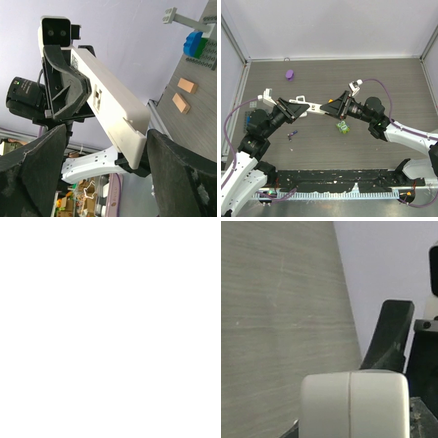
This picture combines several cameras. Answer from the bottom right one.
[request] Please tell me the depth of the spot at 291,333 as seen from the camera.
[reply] approx. 645 mm
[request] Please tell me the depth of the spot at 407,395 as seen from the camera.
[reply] approx. 81 mm
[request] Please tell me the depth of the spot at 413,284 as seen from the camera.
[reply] approx. 859 mm
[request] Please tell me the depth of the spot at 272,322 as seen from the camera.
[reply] approx. 606 mm
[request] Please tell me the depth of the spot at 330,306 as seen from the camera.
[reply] approx. 789 mm
